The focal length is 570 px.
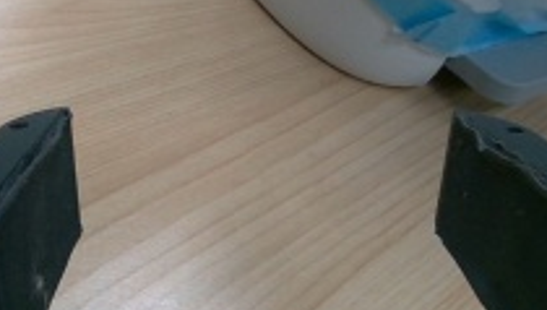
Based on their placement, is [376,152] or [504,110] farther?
[504,110]

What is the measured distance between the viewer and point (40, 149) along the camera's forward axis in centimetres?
8.7

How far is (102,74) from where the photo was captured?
0.778 ft

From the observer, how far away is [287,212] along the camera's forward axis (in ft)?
0.704

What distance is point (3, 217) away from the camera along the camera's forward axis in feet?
0.231

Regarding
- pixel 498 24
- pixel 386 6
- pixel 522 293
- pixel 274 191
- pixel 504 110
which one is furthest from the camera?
pixel 504 110

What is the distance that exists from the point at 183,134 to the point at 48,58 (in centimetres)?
6.9

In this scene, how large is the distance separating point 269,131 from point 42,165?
15.8 cm

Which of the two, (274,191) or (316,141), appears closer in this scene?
(274,191)

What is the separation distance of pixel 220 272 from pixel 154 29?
0.130 metres

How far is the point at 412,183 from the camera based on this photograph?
24.1cm

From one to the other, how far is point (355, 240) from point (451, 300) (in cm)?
3.9

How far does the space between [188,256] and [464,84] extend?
0.586ft

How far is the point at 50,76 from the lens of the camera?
0.751 ft

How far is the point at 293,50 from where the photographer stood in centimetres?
28.1

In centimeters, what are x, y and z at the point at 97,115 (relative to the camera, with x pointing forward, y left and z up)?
(22.1, 7.1, 1.6)

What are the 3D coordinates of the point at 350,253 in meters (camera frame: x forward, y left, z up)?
(0.209, -0.027, -0.036)

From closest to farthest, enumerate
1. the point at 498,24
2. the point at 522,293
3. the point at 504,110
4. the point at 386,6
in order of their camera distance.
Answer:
the point at 522,293, the point at 386,6, the point at 498,24, the point at 504,110

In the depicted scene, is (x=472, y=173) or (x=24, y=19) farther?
(x=24, y=19)

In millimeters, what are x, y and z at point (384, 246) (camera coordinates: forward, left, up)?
(215, -41, -34)

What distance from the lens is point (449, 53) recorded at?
0.850 ft

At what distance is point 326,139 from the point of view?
24.5 centimetres

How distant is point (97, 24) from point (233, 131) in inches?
3.38
